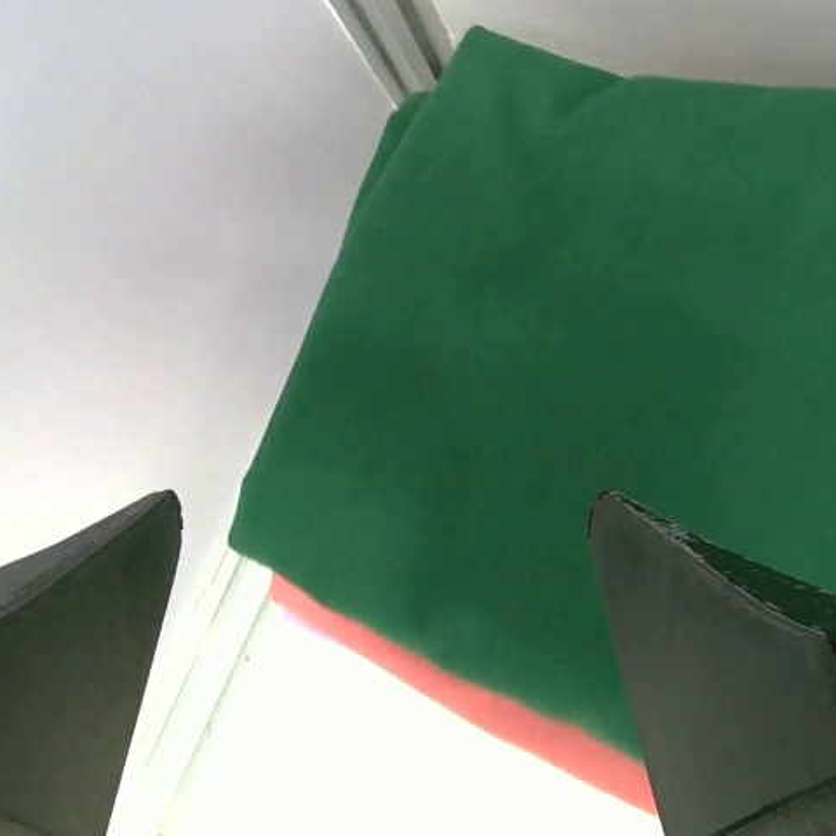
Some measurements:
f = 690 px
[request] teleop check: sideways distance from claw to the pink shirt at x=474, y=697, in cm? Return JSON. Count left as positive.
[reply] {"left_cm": -3.1}
